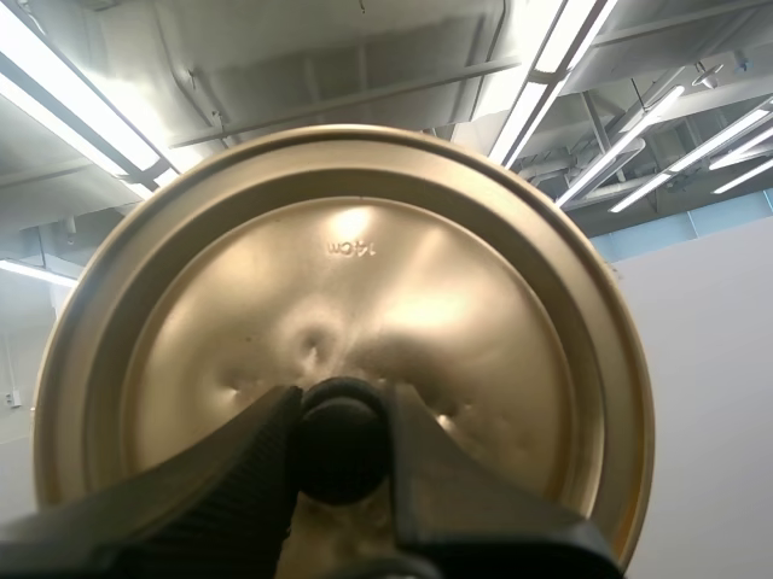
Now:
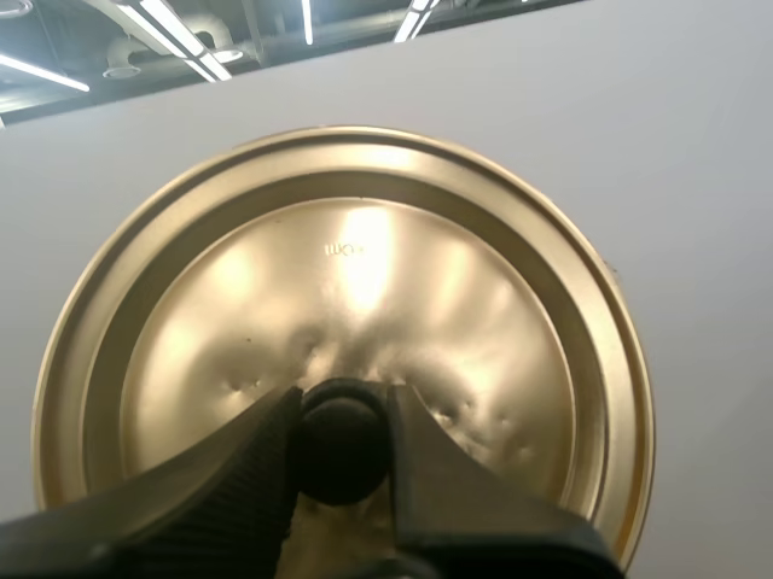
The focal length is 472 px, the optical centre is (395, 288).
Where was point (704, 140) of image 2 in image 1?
[663, 352]
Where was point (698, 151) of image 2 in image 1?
[661, 360]
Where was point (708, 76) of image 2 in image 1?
[653, 310]
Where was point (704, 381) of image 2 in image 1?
[728, 555]
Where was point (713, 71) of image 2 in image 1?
[655, 306]
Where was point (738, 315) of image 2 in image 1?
[738, 489]
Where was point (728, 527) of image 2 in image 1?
out of view
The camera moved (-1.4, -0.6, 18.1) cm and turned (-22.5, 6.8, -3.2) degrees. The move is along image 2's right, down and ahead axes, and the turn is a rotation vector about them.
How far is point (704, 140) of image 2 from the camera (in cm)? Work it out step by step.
Same point in image 1: (663, 352)
Lens distortion: small
Corrected for the turn = (663, 352) rotated by (22.5, -6.8, 3.2) degrees = (598, 178)
Disparity in x = 598 - 704 = -106 px
Pixels from centre = 598 - 395 = 203 px
Depth = (focal length * move right - pixels from centre * move ahead) / disparity = (472 * (-1.4) - 203 * 18.1) / (-106) = (-660.8 - 3674.3) / (-106) = -4335.1 / (-106) = 40.9 cm
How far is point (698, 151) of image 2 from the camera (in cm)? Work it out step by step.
Same point in image 1: (661, 360)
Lens distortion: small
Corrected for the turn = (661, 360) rotated by (22.5, -6.8, 3.2) degrees = (595, 186)
Disparity in x = 595 - 698 = -103 px
Pixels from centre = 595 - 395 = 200 px
Depth = (focal length * move right - pixels from centre * move ahead) / disparity = (472 * (-1.4) - 200 * 18.1) / (-103) = (-660.8 - 3620) / (-103) = -4280.8 / (-103) = 41.6 cm
